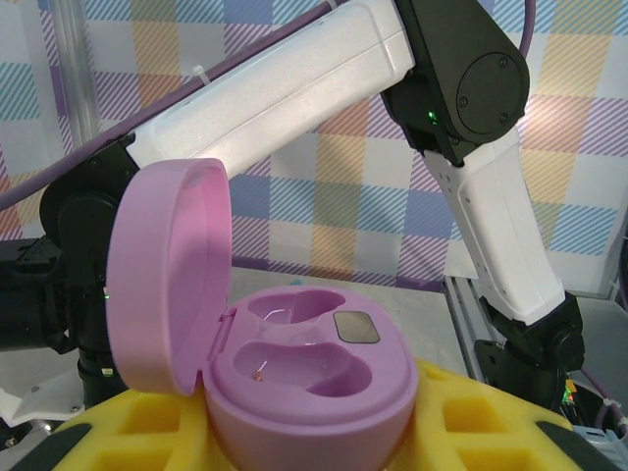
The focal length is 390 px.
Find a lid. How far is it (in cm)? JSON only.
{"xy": [155, 306], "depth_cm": 5.3}
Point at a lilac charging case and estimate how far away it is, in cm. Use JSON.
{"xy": [304, 368], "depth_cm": 7.0}
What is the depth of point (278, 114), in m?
0.233
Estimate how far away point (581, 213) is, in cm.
66.7
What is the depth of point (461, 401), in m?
0.067
